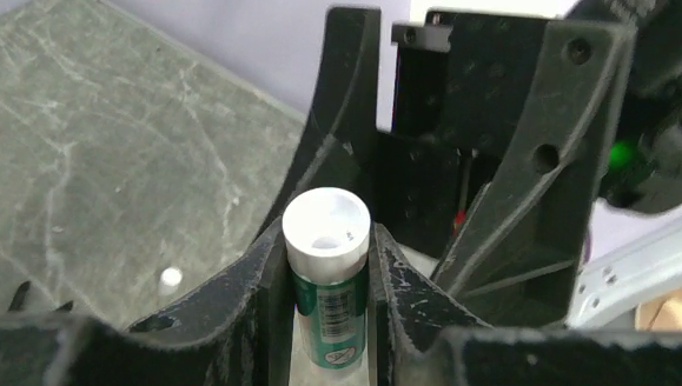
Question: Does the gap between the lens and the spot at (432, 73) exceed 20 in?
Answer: Nope

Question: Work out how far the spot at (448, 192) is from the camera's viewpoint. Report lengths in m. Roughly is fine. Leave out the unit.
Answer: 0.20

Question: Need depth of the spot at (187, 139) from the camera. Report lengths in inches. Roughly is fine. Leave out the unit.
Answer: 26

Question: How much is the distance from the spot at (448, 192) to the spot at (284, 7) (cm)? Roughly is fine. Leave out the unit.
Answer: 60

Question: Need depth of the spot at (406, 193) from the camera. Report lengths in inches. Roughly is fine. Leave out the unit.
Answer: 8

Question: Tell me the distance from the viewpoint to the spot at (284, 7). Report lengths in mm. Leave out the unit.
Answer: 725

